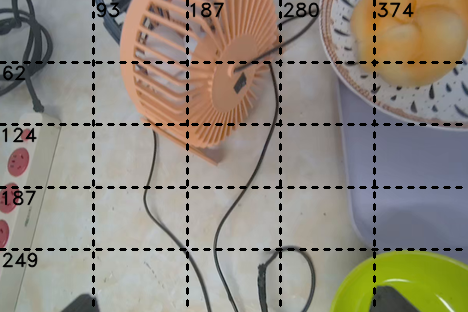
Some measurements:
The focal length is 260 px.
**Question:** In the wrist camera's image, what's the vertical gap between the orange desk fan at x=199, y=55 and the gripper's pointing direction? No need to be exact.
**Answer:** up: 0.06 m

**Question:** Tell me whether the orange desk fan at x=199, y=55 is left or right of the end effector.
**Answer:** left

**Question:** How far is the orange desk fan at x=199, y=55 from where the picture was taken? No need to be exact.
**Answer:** approx. 0.16 m

